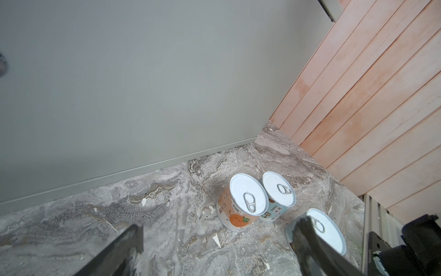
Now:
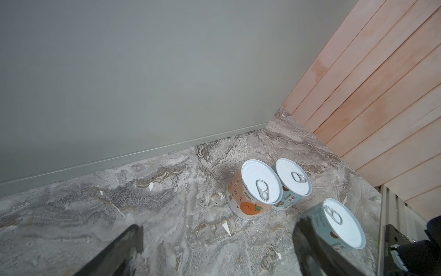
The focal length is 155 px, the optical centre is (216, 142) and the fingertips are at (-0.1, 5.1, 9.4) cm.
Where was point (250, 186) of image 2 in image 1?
[238, 199]
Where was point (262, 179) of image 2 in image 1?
[249, 192]
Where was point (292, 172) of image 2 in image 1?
[278, 185]
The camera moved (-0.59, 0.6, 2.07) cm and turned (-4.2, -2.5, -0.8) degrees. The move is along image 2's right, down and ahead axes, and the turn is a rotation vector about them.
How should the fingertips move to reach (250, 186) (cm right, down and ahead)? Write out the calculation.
Same point in image 1: (238, 199)
Lens distortion: small
With the camera's turn undone = (238, 199) rotated by (4.2, 2.5, 0.8) degrees = (244, 187)
Shift in x = 244 - 250 = -6 px, too small to triangulate
Depth by eye ≈ 23.2 cm
Right of the camera ≈ 5.1 cm
Down from the camera ≈ 6.2 cm
Offset = (right, down, depth) - fingertips = (5.1, 6.2, 23.2) - (-0.1, 5.1, 9.4) = (5.2, 1.1, 13.8) cm
Would closing now pinch that exact spot? no
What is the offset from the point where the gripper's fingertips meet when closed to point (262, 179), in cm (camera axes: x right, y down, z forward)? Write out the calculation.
Same point in image 1: (249, 192)
Lens distortion: small
With the camera's turn undone = (249, 192) rotated by (4.2, 2.5, 0.8) degrees = (255, 181)
Shift in x = 255 - 262 = -7 px, too small to triangulate
Depth by eye ≈ 25.2 cm
Right of the camera ≈ 7.5 cm
Down from the camera ≈ 5.6 cm
Offset = (right, down, depth) - fingertips = (7.5, 5.6, 25.2) - (-0.1, 5.1, 9.4) = (7.6, 0.5, 15.8) cm
Would closing now pinch that exact spot? no
